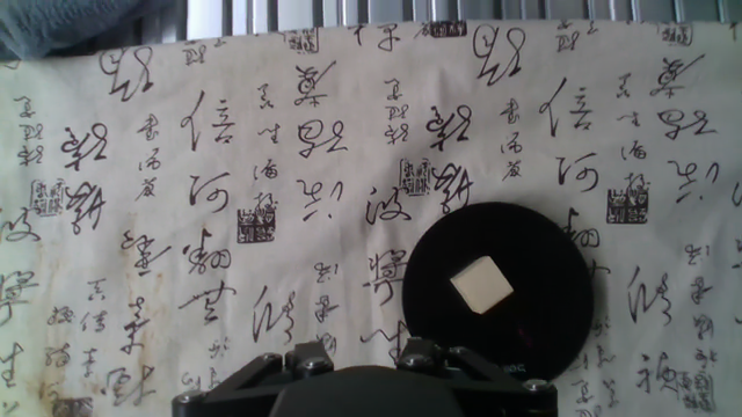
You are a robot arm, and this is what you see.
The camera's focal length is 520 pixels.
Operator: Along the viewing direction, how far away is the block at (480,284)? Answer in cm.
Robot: 38.3
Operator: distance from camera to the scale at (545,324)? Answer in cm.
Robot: 40.8
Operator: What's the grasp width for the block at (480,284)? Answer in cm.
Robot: 3.3
